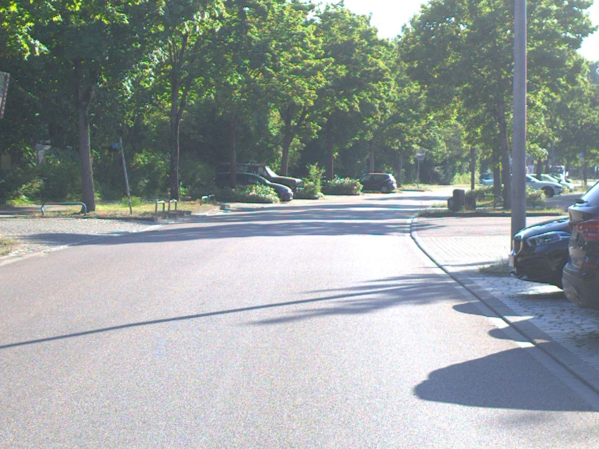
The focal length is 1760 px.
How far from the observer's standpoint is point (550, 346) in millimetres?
15542

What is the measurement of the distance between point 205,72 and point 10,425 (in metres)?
62.7

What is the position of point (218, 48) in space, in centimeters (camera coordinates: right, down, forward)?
(-319, -697, 7003)

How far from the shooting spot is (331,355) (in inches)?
576

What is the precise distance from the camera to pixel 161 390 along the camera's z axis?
12251 mm

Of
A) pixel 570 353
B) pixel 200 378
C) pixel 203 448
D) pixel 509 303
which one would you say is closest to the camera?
pixel 203 448

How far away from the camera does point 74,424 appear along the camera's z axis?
10626 millimetres

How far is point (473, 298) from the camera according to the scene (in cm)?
2066

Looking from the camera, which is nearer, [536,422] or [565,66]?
[536,422]

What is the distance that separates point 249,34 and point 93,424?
200ft

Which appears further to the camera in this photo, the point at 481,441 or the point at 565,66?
the point at 565,66

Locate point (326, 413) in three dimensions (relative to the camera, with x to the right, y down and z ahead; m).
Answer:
(0.17, 1.18, 11.02)

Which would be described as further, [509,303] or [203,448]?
[509,303]

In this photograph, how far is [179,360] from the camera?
14.1m

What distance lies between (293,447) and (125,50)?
1764 inches

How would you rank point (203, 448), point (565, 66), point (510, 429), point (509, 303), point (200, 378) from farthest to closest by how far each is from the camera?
point (565, 66), point (509, 303), point (200, 378), point (510, 429), point (203, 448)

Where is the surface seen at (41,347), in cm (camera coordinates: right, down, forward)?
(-221, 105, 1515)

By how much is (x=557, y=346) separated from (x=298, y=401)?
434 cm

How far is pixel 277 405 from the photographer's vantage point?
11.5 m

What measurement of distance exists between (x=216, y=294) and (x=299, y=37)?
2075 inches

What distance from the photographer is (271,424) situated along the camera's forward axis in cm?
1073

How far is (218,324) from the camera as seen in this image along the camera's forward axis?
17.3 meters

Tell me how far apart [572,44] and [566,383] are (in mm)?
63644
